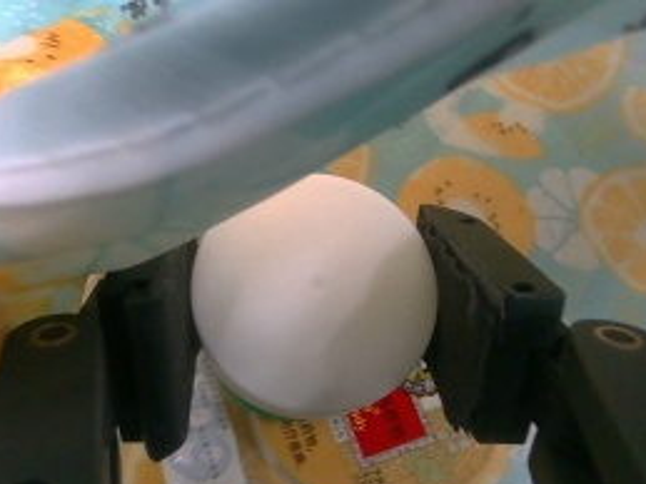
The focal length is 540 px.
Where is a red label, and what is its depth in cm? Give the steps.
Pixel: (390, 432)
Opposite edges: (355, 437), (417, 410)
Span in pixels = √((417 - 355)² + (437 - 410)²) = 68 px
Real span ≈ 1.8 cm
Distance from the camera = focal length · real span / span in pixels = 540 · 1.8 / 68 = 14.3 cm
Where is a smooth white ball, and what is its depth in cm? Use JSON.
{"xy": [310, 300], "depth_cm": 7.9}
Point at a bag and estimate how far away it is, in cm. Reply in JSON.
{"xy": [118, 128], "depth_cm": 5.5}
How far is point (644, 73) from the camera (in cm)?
19.8
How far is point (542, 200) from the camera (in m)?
0.190
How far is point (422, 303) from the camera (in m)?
0.087
